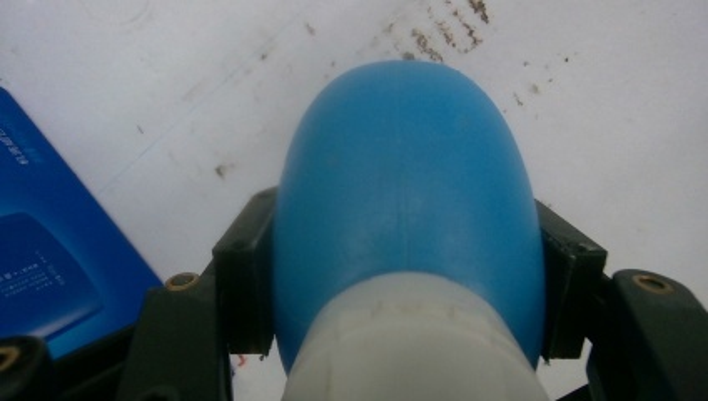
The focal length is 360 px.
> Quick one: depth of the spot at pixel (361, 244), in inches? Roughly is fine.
Approx. 3 inches
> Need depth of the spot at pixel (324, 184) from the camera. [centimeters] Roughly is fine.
Approx. 8 centimeters
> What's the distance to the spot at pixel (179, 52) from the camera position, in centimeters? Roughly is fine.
Approx. 22 centimeters
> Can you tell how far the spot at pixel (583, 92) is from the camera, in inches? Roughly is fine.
Approx. 8 inches
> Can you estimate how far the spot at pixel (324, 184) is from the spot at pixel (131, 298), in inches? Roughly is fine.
Approx. 8 inches
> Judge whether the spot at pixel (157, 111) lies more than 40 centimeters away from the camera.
No
